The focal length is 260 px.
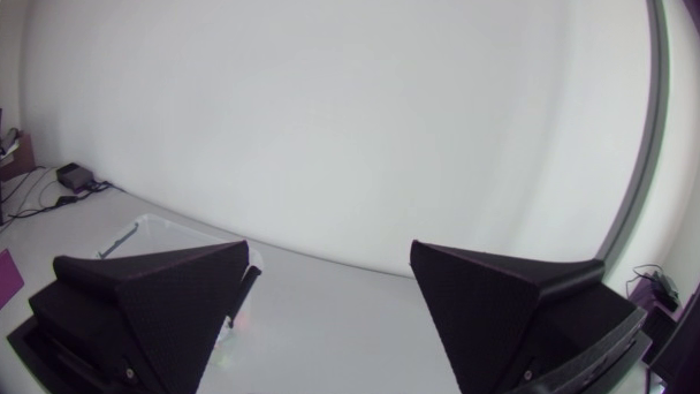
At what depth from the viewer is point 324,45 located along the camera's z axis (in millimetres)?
488

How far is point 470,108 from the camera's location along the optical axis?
511mm

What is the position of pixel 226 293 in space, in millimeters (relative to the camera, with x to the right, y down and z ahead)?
(-39, 31, 73)

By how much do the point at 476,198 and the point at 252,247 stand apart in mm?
601

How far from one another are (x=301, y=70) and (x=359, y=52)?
13.4cm

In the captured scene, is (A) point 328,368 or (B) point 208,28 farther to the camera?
(B) point 208,28

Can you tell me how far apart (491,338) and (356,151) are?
1.796ft

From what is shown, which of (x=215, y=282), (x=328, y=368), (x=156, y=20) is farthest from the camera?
(x=156, y=20)

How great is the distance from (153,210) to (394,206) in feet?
2.490

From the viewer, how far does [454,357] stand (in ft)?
0.226

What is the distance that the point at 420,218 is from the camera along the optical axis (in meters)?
0.634

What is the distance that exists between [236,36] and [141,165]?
55.2 centimetres

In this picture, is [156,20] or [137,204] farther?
[137,204]

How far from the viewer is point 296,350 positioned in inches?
17.18

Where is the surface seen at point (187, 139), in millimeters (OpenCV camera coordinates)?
(-452, -154, 615)

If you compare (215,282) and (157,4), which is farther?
(157,4)

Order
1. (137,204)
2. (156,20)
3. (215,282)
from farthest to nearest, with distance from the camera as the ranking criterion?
(137,204), (156,20), (215,282)

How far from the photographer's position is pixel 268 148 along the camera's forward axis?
60.1 cm

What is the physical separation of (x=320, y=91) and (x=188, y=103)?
1.211 ft

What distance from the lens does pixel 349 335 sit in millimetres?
495

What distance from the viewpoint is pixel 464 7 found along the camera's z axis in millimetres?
415

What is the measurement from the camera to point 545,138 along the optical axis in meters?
0.509

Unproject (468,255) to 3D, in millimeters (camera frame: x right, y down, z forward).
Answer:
(35, 18, 72)
